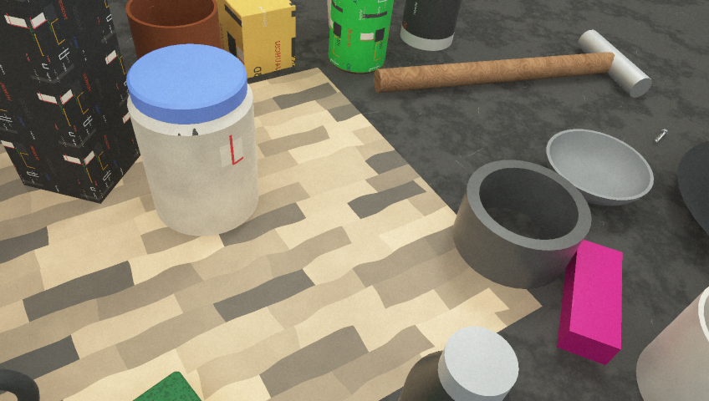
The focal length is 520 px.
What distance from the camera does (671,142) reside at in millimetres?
548

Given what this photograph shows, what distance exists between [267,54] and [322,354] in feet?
1.115

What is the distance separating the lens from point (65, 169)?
1.297 ft

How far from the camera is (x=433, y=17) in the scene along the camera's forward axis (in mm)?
603

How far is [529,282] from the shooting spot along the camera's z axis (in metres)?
0.391

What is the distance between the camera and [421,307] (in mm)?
377

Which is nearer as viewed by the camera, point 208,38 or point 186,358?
point 186,358

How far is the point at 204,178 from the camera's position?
1.164 ft

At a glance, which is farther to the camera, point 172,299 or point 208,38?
point 208,38

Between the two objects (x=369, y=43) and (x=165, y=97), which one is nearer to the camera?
(x=165, y=97)

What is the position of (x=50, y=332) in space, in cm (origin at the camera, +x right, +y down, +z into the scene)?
(-19.9, 8.7, 33.8)

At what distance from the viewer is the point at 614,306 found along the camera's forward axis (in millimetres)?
366

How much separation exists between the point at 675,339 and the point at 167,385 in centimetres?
30.7

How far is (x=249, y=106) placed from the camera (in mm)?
352

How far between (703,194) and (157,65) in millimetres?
482

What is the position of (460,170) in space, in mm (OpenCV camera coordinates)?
(100, -28, 486)

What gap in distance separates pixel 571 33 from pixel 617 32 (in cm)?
7.1
